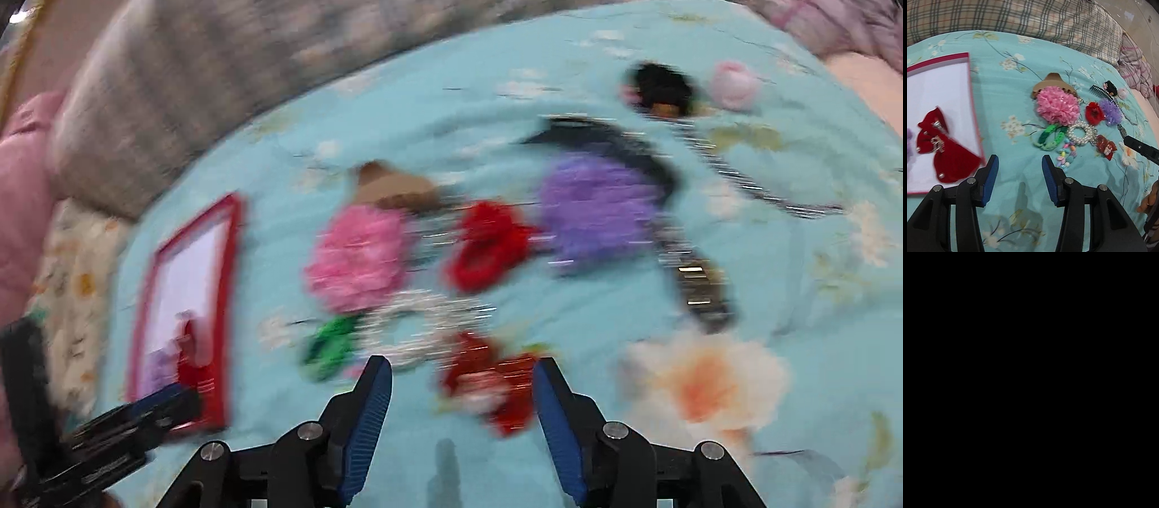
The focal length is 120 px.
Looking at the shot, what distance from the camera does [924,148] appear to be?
0.411 feet

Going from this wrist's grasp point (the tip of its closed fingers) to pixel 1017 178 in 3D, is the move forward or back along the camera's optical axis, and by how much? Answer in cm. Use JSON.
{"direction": "forward", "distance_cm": 3.9}

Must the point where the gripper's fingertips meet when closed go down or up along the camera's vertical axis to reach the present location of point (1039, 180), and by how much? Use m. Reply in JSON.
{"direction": "down", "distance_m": 0.050}

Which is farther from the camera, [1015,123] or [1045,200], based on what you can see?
[1015,123]

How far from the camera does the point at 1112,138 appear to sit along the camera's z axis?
0.838 feet

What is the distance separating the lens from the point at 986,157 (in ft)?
0.55

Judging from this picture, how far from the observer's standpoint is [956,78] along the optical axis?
0.21 meters

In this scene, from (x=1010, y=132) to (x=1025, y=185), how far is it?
92 millimetres

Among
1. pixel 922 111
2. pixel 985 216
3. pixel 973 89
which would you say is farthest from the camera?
pixel 973 89

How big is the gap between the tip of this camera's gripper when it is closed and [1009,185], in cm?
6.2

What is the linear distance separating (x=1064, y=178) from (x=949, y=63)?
32.4cm

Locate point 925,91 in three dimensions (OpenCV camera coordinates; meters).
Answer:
(-0.223, -0.076, 0.168)

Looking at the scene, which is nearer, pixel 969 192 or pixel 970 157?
pixel 969 192

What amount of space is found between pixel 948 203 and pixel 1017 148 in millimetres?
142

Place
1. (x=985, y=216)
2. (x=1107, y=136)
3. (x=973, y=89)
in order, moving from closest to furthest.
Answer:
(x=985, y=216) → (x=973, y=89) → (x=1107, y=136)

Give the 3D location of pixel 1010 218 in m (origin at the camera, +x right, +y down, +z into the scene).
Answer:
(-0.028, 0.130, 0.128)

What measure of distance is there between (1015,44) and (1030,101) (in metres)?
0.21

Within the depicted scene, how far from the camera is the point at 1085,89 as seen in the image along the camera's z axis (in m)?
0.32

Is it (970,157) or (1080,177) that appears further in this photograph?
(1080,177)

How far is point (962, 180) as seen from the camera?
0.425ft

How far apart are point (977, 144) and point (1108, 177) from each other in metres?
0.26

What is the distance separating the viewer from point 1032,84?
276 millimetres

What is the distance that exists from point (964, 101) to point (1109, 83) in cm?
45.8

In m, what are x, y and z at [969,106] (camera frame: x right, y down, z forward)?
(-0.115, -0.037, 0.193)

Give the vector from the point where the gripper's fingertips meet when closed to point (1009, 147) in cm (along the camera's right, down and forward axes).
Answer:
(-2.3, 0.0, 5.8)

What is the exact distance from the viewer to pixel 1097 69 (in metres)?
0.41

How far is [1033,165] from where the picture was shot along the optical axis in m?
0.19
